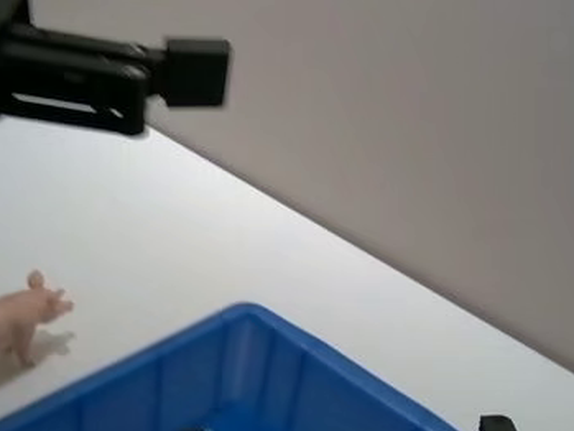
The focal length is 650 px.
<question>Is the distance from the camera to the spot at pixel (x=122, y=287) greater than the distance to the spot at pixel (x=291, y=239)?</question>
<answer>no</answer>
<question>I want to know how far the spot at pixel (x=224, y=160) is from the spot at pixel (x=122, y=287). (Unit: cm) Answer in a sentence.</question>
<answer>The segment joining the spot at pixel (x=224, y=160) and the spot at pixel (x=122, y=287) has a length of 25.5 centimetres.</answer>
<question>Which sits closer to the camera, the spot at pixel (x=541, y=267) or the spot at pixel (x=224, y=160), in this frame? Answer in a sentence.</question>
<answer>Between the spot at pixel (x=541, y=267) and the spot at pixel (x=224, y=160), the one closer to the camera is the spot at pixel (x=541, y=267).</answer>
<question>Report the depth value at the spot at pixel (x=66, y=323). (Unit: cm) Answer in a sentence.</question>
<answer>From the viewpoint of this photo, the spot at pixel (x=66, y=323) is 44.6 centimetres away.</answer>
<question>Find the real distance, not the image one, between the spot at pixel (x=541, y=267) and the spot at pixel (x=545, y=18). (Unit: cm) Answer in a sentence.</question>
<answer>The spot at pixel (x=541, y=267) and the spot at pixel (x=545, y=18) sit about 18.4 centimetres from each other.</answer>
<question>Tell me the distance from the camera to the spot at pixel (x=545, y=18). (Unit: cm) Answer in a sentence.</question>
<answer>The spot at pixel (x=545, y=18) has a depth from the camera of 45.9 centimetres.</answer>
